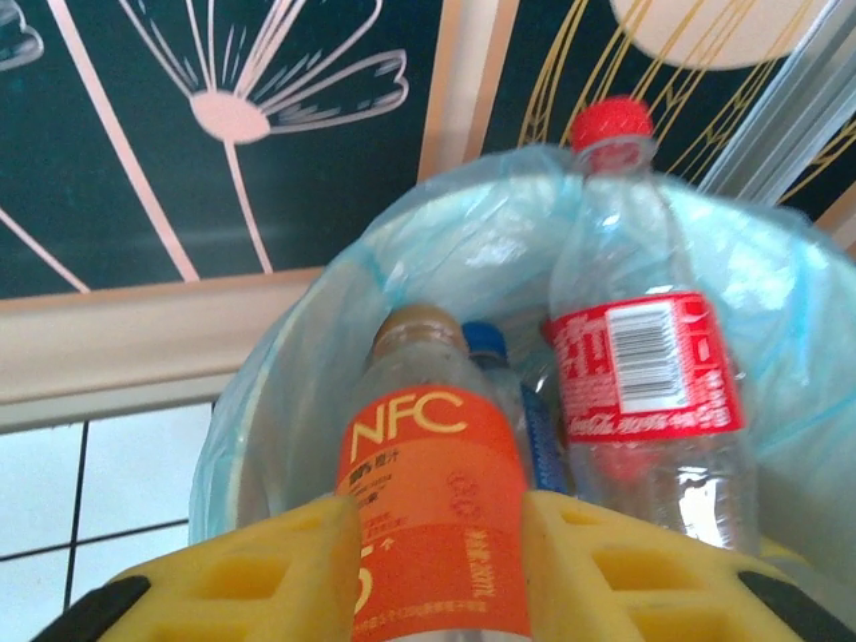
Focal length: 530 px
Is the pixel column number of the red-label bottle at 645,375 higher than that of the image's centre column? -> yes
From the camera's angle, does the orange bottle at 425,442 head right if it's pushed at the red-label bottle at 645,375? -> yes
